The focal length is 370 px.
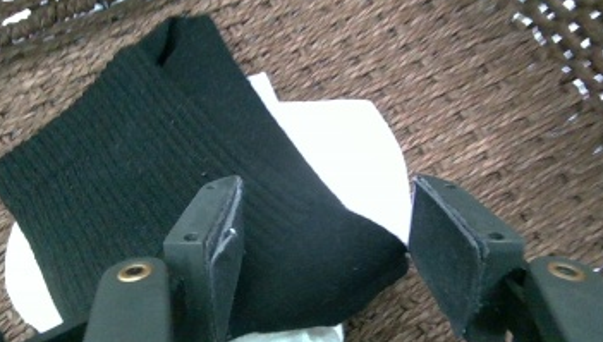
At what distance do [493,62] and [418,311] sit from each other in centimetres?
13.8

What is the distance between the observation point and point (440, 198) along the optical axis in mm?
89

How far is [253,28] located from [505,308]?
0.579ft

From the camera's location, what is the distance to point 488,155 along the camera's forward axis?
0.629 feet

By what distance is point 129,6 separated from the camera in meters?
0.198

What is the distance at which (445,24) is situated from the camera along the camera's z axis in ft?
0.688

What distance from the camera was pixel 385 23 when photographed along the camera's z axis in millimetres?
207

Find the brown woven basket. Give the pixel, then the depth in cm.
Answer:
[476, 85], 20.2 cm

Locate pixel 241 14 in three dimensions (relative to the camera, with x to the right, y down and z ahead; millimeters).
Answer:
(-32, -84, 201)

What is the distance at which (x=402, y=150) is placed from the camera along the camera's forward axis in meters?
0.189

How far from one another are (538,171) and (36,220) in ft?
0.757

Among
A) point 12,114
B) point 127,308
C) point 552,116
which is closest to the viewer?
point 127,308

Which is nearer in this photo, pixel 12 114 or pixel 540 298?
pixel 540 298

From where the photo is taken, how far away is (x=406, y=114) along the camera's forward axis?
7.65 inches

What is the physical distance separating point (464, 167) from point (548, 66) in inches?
3.10

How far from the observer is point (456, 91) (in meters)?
0.200

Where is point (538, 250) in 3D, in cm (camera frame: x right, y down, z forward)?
(11.5, 3.8, 18.1)

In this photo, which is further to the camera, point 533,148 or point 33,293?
point 533,148

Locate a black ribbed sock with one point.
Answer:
(143, 181)
